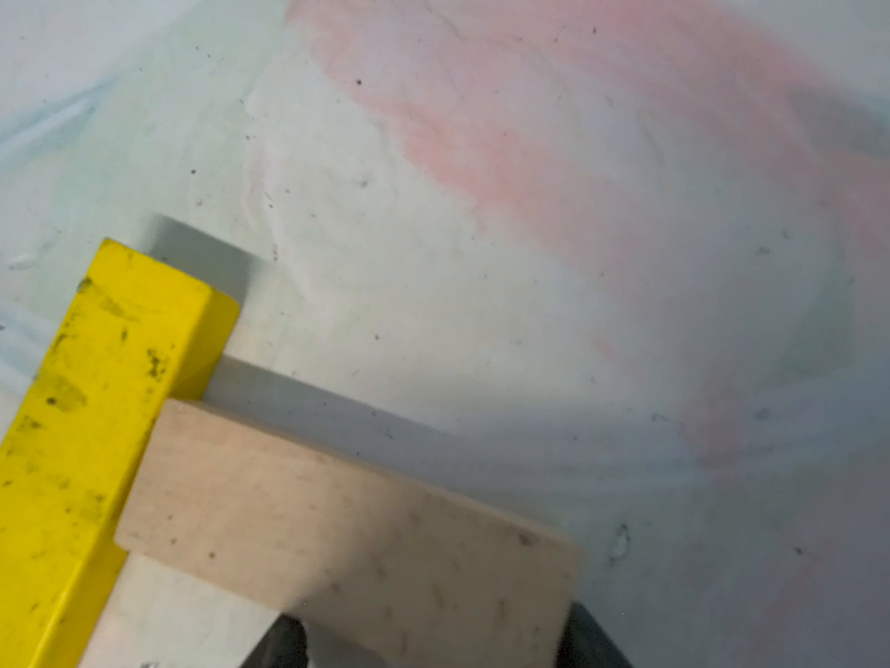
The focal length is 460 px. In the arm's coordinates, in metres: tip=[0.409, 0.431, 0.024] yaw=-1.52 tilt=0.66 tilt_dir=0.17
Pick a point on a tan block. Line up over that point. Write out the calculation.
Tan block: pixel (347, 549)
Going straight down, the gripper lands at: (419, 624)
Gap right in the picture: about -0.013 m
Gap up in the picture: about 0.016 m
Picture right, in the arm's axes = (cos(yaw), sin(yaw)) = (cos(-1.52), sin(-1.52)) = (0.051, -0.999)
Picture up, in the arm's axes = (-sin(yaw), cos(yaw)) = (0.999, 0.051)
Move = gap right * picture right + gap up * picture up = -0.013 * (0.051, -0.999) + 0.016 * (0.999, 0.051) = (0.015, 0.014) m
Goal = tip + move = (0.409, 0.431) + (0.015, 0.014) = (0.424, 0.445) m
Length of the move = sqrt(0.015^2 + 0.014^2) = 0.021 m
Lined up before moving (within 0.02 m)? 0.021 >= 0.02, so no
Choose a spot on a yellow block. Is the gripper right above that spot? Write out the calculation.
Yellow block: pixel (65, 480)
Going straight down, the gripper lands at: (419, 624)
Gap right in the picture: about -0.076 m
Gap up in the picture: about 0.027 m
Picture right, in the arm's axes = (cos(yaw), sin(yaw)) = (cos(-1.52), sin(-1.52)) = (0.051, -0.999)
Picture up, in the arm's axes = (-sin(yaw), cos(yaw)) = (0.999, 0.051)
Move = gap right * picture right + gap up * picture up = -0.076 * (0.051, -0.999) + 0.027 * (0.999, 0.051) = (0.023, 0.077) m
Goal = tip + move = (0.409, 0.431) + (0.023, 0.077) = (0.432, 0.508) m
Length of the move = sqrt(0.023^2 + 0.077^2) = 0.080 m
Lined up (within 0.02 m)? 0.080 >= 0.02, so no
